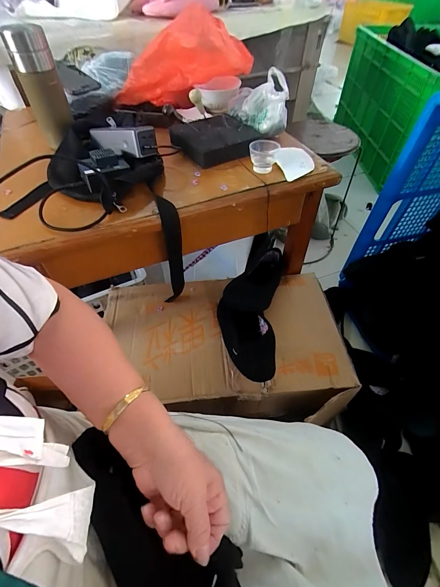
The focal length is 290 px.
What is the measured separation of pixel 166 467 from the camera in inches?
10.64

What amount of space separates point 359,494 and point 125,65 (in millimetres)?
964

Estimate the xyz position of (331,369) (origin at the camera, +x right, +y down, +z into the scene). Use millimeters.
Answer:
(234, 159, 604)

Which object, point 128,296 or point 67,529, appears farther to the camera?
point 128,296

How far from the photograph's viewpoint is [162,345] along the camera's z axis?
0.631 m

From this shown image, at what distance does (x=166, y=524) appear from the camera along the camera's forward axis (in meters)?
0.262

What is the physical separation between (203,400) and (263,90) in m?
0.644

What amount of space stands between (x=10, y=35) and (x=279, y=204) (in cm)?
54.2

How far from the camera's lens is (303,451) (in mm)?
368

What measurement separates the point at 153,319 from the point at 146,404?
392mm

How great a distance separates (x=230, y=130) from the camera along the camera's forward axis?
1.962 ft

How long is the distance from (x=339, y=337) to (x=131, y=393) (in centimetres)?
49.5

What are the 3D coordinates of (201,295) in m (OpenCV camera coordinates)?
(-0.045, 0.004, 0.719)

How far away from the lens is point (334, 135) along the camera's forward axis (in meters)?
0.966

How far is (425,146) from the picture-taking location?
66.8 centimetres

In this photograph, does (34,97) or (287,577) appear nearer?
(287,577)

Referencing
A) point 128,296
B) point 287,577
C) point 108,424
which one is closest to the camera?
point 108,424

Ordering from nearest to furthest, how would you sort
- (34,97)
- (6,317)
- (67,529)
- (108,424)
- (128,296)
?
(67,529), (6,317), (108,424), (34,97), (128,296)

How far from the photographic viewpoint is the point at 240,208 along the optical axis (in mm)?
527

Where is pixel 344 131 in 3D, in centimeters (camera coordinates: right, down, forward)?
(42.1, -54.8, 97.6)

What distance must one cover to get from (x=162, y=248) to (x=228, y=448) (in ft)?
1.151

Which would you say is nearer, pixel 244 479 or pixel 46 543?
pixel 46 543

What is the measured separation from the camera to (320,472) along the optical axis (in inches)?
14.04
